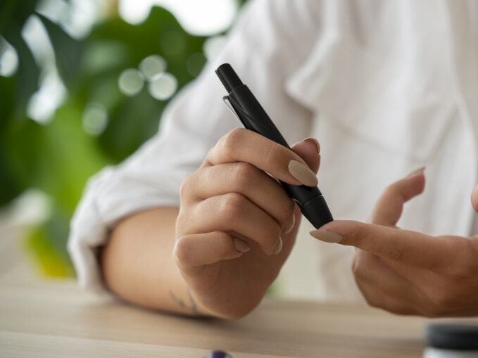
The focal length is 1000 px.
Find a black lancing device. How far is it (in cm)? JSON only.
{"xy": [272, 132], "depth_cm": 63.3}
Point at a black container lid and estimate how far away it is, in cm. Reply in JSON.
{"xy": [459, 336], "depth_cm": 46.7}
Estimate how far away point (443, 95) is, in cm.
94.8
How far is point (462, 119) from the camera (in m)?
0.94
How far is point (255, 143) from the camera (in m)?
0.61
